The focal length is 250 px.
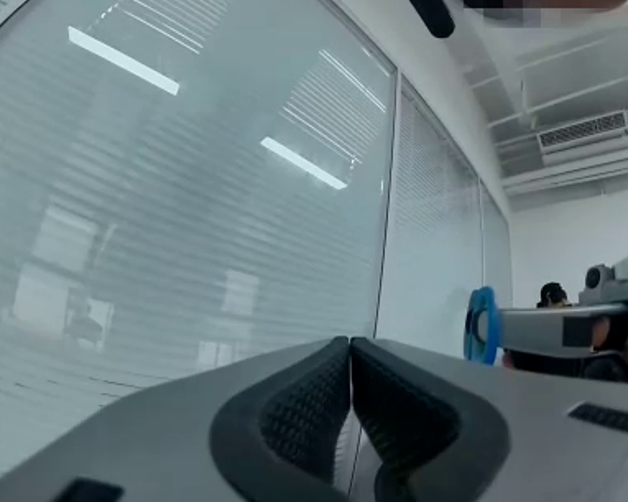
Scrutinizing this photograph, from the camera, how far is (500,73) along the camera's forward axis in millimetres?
1450

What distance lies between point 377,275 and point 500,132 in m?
2.53

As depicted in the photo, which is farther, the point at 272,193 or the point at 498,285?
the point at 498,285

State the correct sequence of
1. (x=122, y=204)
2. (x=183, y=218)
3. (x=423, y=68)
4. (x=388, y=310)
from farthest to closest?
1. (x=423, y=68)
2. (x=388, y=310)
3. (x=183, y=218)
4. (x=122, y=204)

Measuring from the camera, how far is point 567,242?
1.72 meters

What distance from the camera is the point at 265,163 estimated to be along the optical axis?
1.678ft

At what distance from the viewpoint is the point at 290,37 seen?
55.5 centimetres

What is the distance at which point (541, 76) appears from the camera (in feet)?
4.30

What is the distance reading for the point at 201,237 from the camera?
0.43 meters

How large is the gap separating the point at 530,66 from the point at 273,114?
2382 mm

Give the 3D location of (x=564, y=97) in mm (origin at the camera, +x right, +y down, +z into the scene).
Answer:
(2136, -1264, 1245)

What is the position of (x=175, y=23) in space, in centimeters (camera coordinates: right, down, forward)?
(-31.3, -46.3, 36.8)

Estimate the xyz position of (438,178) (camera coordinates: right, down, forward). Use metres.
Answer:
(0.577, -0.332, 1.034)

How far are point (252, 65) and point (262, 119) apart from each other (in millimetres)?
147

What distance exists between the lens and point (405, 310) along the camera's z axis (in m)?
0.78

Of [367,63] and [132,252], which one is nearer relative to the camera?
[132,252]

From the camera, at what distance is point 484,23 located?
1.14m

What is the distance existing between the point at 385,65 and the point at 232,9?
0.68 meters

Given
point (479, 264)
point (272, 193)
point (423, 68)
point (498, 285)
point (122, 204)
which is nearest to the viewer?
point (122, 204)

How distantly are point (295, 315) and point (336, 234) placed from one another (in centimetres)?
22.1

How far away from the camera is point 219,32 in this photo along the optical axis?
0.43 m

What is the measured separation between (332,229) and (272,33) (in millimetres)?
556

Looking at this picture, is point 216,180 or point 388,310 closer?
point 216,180
